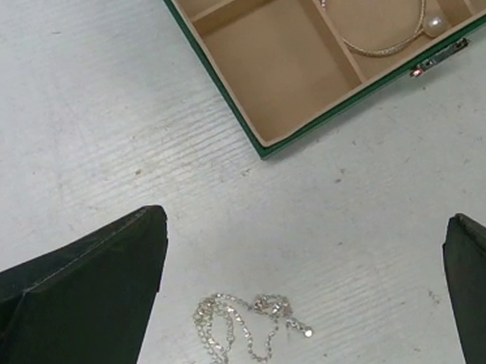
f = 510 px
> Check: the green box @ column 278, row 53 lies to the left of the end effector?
yes
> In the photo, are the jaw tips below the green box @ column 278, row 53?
Yes.
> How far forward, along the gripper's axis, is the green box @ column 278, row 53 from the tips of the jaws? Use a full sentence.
The approach depth from the fingertips to the green box @ column 278, row 53 is about 175 mm.
